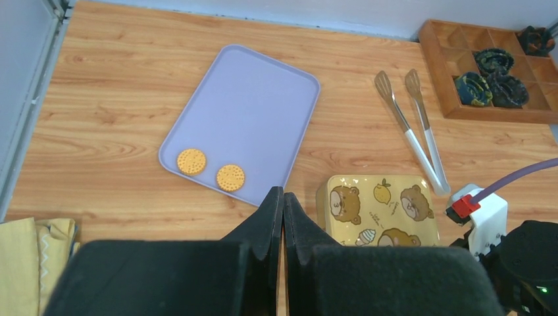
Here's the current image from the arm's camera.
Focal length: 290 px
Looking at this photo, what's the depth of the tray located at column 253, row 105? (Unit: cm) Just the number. 55.3
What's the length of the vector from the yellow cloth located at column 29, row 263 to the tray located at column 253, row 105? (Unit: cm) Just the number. 40.4
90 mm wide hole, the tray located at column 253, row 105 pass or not no
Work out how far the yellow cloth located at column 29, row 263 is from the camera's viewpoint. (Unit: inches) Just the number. 13.8
